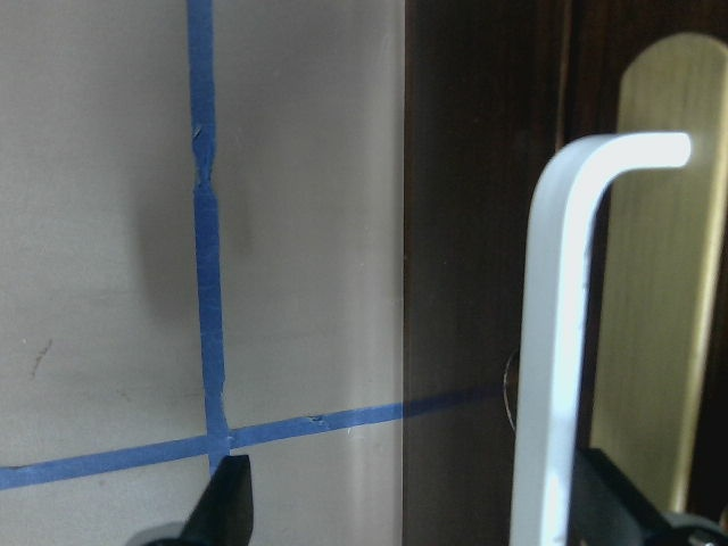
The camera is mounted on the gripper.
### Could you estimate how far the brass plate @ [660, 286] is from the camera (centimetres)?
About 12.3 cm.

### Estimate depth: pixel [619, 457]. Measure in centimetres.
About 13.9 cm.

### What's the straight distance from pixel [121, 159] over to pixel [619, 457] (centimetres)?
About 21.0 cm.

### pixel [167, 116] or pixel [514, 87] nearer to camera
Pixel [514, 87].

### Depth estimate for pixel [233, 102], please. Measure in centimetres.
About 23.0 cm.

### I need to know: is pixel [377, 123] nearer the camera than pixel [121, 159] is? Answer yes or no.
No.

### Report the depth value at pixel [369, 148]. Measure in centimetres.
About 25.8 cm.

